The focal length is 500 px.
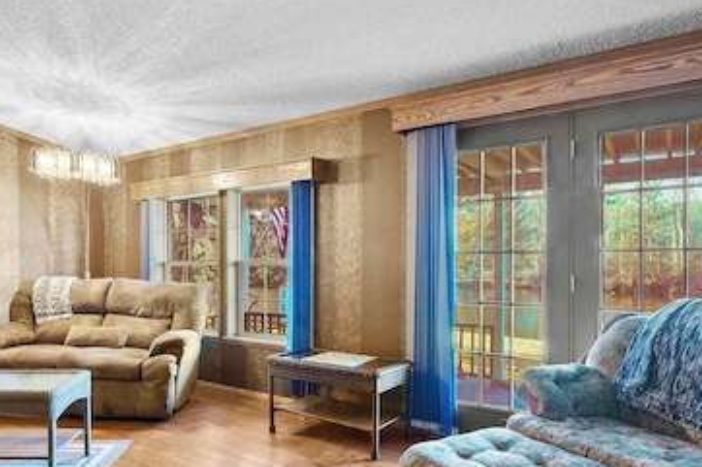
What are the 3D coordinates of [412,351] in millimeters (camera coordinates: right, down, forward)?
(437, 907, 3807)

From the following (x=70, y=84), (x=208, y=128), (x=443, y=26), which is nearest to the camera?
(x=443, y=26)

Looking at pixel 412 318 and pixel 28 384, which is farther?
pixel 412 318

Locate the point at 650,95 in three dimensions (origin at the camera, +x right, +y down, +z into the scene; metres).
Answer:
(1.71, -0.78, 3.22)

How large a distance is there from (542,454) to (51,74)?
375 cm

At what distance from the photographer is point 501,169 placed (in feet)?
12.2

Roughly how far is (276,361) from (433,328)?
118 cm

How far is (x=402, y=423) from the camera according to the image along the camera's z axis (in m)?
3.78

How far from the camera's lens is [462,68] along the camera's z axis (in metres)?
3.55

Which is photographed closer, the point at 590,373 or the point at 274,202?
the point at 590,373

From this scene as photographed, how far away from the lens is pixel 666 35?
10.4 ft

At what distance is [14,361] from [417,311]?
3.21 m

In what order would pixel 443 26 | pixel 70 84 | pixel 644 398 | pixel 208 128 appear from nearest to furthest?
pixel 644 398, pixel 443 26, pixel 70 84, pixel 208 128

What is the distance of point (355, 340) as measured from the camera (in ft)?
13.6

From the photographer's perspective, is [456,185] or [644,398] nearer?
[644,398]

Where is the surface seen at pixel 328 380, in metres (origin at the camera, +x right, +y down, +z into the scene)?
(-0.17, 1.03, 3.40)

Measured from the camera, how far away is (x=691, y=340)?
8.07 ft

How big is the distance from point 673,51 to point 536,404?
208cm

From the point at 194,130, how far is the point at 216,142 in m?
0.29

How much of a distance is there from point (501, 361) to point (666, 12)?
2232 mm

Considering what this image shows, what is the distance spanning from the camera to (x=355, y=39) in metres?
3.06

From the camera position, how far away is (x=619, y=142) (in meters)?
3.34

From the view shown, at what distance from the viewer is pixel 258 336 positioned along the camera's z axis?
4.79 m
